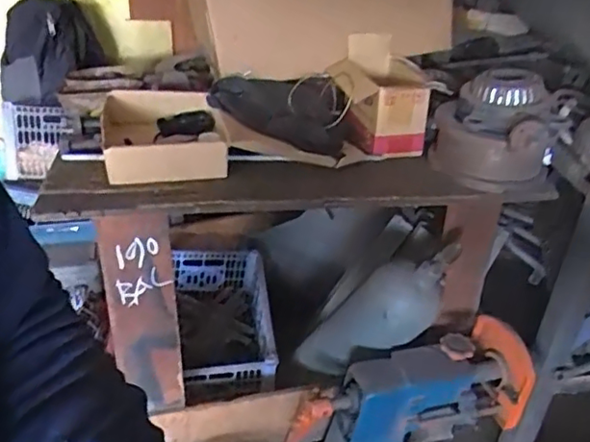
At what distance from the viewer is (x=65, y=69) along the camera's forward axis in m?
1.532

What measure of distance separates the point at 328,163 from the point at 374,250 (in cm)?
64.8

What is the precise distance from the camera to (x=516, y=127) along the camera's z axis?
1009 millimetres

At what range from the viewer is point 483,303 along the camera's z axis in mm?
1467

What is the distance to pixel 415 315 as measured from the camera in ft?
3.882

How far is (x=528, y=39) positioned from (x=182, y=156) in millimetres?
979

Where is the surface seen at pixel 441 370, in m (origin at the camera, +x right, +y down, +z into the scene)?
(0.275, 0.282, 1.141)

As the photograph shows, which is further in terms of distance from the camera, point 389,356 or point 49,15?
point 49,15

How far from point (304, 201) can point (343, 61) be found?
0.409 m

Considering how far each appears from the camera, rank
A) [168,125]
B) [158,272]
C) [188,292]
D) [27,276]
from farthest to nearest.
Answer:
1. [188,292]
2. [168,125]
3. [158,272]
4. [27,276]

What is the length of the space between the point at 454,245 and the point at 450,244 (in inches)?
0.43

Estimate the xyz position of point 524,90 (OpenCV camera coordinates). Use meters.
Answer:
(0.401, -0.228, 1.060)

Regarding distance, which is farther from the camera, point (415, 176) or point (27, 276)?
point (415, 176)

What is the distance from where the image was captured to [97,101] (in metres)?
1.343

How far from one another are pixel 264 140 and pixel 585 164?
1.925ft

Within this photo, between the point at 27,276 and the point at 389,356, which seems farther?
the point at 389,356

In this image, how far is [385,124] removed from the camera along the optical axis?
1174 millimetres

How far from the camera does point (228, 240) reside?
1.968 meters

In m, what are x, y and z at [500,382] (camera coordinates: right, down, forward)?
(0.411, 0.324, 1.211)

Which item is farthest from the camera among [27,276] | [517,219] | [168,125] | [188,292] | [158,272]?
[188,292]

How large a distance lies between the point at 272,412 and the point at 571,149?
0.821m

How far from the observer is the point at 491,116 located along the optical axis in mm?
1057

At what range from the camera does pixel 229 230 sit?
192.3 centimetres
